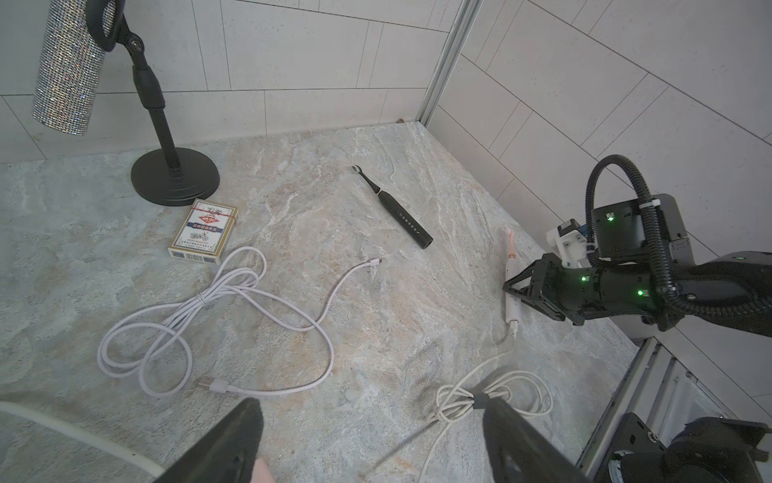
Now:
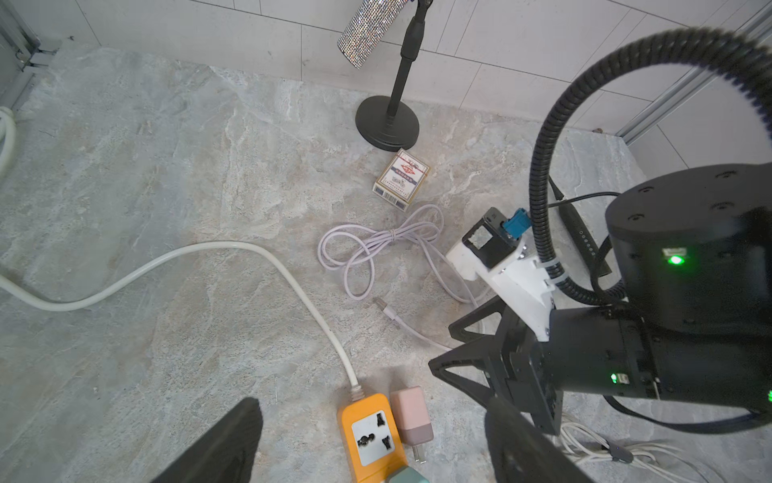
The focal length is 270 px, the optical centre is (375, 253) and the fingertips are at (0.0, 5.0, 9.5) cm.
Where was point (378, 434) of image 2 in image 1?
out of view
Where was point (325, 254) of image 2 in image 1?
[110, 363]
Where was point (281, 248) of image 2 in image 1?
[41, 383]
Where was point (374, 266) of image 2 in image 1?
[187, 343]
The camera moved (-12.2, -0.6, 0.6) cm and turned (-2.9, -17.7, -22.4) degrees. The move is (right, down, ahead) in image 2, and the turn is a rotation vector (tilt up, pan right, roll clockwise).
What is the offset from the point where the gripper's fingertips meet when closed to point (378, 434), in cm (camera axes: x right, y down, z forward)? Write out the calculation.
Same point in image 1: out of view, so can't triangulate
Estimated depth ≈ 24.7 cm
Right of the camera ≈ 0.3 cm
Down from the camera ≈ 15.5 cm
Offset = (right, down, depth) - fingertips = (0.3, 15.5, 24.7) - (0.0, 5.0, 9.5) = (0.3, 10.5, 15.2) cm
Between the fingers? no
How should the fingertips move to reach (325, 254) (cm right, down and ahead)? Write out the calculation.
Same point in image 1: (110, 363)
Lens distortion: small
With the camera's turn undone = (110, 363) rotated by (2.9, 17.7, 22.4) degrees = (226, 255)
Shift in x = 226 - 325 = -99 px
Pixels from centre = 226 - 375 = -149 px
Depth = (focal length * move right - pixels from centre * move ahead) / shift = (270 * (-12.2) - (-149) * 0.6) / (-99) = (-3294 - (-89.4)) / (-99) = -3204.6 / (-99) = 32.4 cm
Right of the camera = (x - centre x) * depth / focal length = (325 - 375) * 32.4 / 270 = -6.0 cm
Down from the camera = (y - centre y) * depth / focal length = (254 - 253) * 32.4 / 270 = 0.1 cm
Offset = (right, down, depth) - fingertips = (-6.0, 0.1, 32.4) - (0.0, 5.0, 9.5) = (-6.0, -4.9, 22.9) cm
Between the fingers? no
